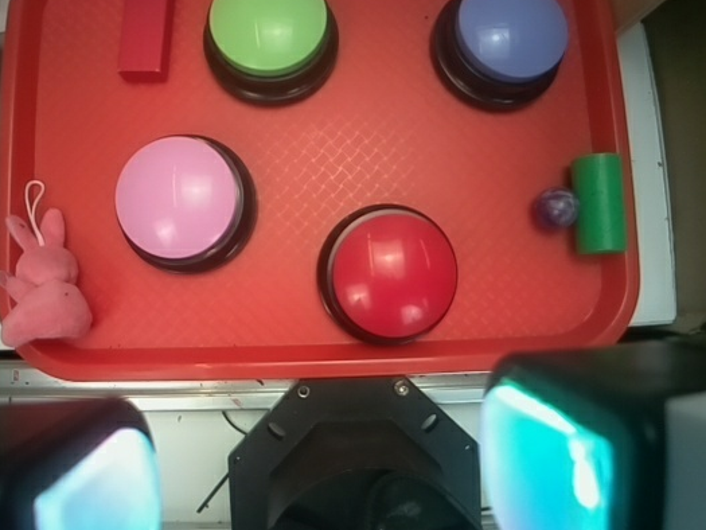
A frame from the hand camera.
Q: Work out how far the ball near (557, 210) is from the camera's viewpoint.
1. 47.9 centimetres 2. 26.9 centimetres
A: 2. 26.9 centimetres
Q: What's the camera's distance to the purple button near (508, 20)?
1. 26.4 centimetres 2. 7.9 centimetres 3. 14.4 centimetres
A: 1. 26.4 centimetres
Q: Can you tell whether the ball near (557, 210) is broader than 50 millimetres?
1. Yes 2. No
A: 2. No
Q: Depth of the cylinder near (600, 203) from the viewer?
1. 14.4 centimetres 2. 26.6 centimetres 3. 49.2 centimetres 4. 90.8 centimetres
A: 2. 26.6 centimetres
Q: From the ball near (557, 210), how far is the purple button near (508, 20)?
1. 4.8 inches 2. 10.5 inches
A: 1. 4.8 inches
